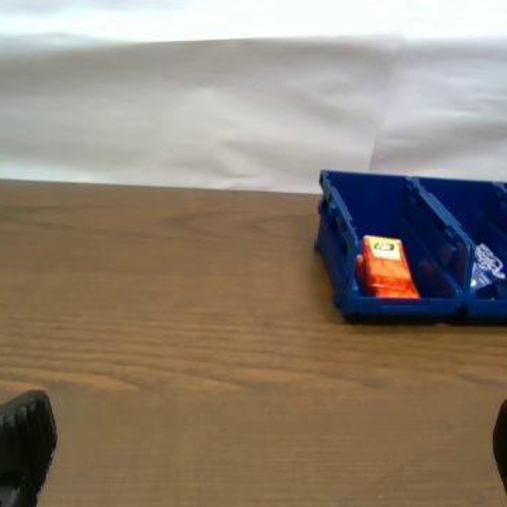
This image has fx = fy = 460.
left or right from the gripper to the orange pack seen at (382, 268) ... Right.
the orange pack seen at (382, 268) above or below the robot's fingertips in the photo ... Above.
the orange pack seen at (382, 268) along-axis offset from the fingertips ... 284 millimetres.
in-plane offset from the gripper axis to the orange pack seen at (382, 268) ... 83 millimetres right, 113 millimetres down.
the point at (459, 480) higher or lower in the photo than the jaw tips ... Lower.
